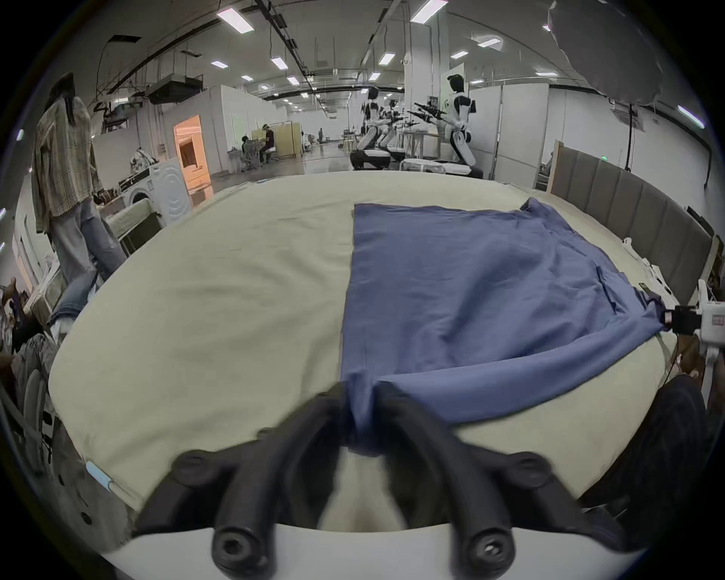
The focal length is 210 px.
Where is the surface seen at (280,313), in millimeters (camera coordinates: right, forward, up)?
(-85, 212, -24)

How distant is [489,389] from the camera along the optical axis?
0.120 metres

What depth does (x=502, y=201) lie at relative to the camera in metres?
0.587

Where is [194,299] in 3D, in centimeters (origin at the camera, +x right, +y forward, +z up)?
(-22.5, 23.0, -1.1)

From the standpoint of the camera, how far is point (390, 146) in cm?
444.1

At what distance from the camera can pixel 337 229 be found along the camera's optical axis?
367 millimetres

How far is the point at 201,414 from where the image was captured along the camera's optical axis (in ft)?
0.404

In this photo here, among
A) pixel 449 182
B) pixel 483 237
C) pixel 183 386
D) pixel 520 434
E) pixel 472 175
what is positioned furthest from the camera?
pixel 472 175

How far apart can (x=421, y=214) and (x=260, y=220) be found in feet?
1.161

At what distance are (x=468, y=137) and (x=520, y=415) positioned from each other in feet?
9.964

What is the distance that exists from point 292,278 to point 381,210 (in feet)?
0.870

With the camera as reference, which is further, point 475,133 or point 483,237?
point 475,133

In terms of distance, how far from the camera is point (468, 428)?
118 mm

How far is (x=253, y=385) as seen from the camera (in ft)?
0.492

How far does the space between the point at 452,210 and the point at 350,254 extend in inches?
11.77

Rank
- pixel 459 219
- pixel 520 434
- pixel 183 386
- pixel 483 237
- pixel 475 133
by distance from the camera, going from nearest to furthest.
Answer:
1. pixel 520 434
2. pixel 183 386
3. pixel 483 237
4. pixel 459 219
5. pixel 475 133

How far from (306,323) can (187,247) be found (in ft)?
1.291

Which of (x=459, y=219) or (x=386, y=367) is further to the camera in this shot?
(x=459, y=219)

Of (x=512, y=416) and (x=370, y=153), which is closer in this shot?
(x=512, y=416)

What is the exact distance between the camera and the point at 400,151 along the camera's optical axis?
13.830ft

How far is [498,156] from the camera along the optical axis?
2.558m

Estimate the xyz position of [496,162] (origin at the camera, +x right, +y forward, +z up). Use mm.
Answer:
(2184, 2653, 2104)

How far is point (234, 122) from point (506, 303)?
324.10 inches
